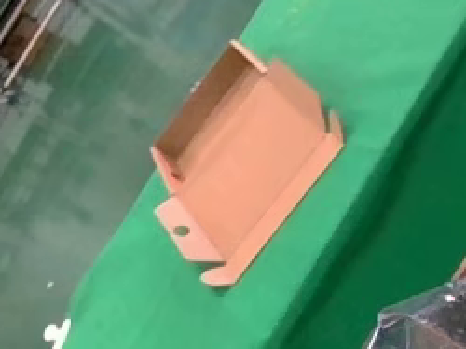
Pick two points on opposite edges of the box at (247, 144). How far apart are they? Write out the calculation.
Real span ~ 29.5 cm
Edge pixels: (174, 237), (300, 78)
Apparent span = sqrt((300 - 174)**2 + (237 - 78)**2) = 203 px
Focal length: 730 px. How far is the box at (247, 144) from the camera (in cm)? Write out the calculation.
Depth = focal length * real span / apparent span = 730 * 29.5 / 203 = 106.1 cm
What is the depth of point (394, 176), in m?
0.881
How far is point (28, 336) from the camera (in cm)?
380.6
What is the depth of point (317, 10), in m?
1.179
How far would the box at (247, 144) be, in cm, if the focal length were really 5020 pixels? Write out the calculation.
Depth = focal length * real span / apparent span = 5020 * 29.5 / 203 = 729.5 cm
